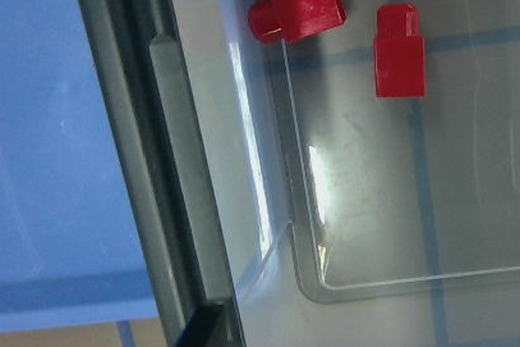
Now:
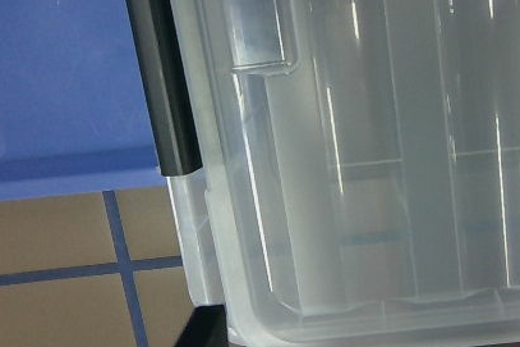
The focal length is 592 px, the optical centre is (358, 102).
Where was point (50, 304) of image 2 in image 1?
out of view
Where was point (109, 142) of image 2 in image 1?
[119, 264]
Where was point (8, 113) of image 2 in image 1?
[13, 236]
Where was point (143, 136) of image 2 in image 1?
hidden
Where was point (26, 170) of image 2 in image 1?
[33, 297]
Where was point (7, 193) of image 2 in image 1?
[14, 324]
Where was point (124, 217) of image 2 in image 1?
[138, 338]
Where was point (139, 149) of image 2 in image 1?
hidden
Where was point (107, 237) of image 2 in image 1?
out of view
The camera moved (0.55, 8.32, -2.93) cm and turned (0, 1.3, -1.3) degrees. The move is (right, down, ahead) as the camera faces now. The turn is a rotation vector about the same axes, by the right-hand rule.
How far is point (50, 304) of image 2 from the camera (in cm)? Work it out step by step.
In image 1: out of view, so can't triangulate
Estimated depth ≈ 49.4 cm
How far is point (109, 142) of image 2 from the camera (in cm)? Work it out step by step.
In image 1: (119, 264)
Lens distortion: small
Without the rotation = (119, 264) rotated by (0, -1.3, 1.3) degrees = (100, 260)
Parallax in y = 260 - 142 = 118 px
Pixels from centre = 260 - 102 = 158 px
Depth = (focal length × move down - pixels from centre × move ahead) / parallax = (592 × 8.32 - 158 × (-2.93)) / 118 = (4925.44 - (-462.94)) / 118 = 5388.38 / 118 = 45.7 cm
